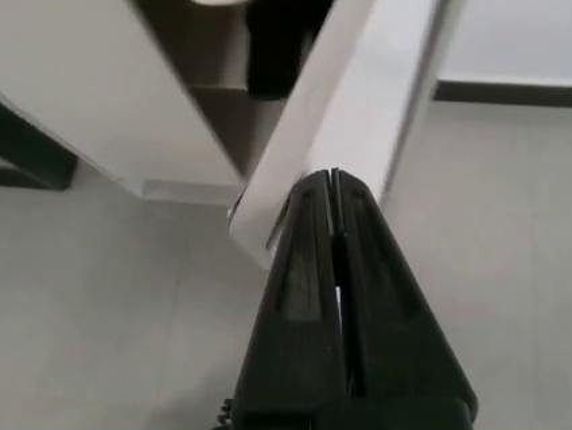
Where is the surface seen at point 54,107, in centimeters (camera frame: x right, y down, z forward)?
(-33.2, -15.5, 63.9)

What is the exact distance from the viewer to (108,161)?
85.7 centimetres

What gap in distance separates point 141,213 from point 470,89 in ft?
2.810

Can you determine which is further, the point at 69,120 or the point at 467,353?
the point at 467,353

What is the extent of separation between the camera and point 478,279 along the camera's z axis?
38.29 inches

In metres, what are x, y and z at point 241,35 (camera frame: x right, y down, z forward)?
(-0.072, -0.290, 0.712)

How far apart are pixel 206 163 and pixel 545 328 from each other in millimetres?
792

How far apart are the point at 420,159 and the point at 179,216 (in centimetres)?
59.4

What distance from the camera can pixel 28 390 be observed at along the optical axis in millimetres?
1035

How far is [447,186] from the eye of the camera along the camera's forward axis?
1027mm

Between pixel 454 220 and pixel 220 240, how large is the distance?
21.56 inches

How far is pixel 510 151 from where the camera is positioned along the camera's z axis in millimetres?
1025

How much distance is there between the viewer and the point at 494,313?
952 millimetres

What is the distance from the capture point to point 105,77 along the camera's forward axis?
0.552 metres

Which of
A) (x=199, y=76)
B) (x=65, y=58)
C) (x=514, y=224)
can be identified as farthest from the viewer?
(x=514, y=224)

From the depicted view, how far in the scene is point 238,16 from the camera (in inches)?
28.21

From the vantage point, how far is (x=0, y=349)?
106.1 centimetres

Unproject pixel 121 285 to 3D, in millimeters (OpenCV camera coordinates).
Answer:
(-388, 164, 1058)

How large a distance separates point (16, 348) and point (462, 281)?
3.414ft

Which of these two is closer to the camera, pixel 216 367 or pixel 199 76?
pixel 199 76

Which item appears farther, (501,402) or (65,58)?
(501,402)

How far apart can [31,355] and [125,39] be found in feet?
2.888

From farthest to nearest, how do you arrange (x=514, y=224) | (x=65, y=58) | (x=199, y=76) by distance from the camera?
(x=514, y=224) → (x=199, y=76) → (x=65, y=58)
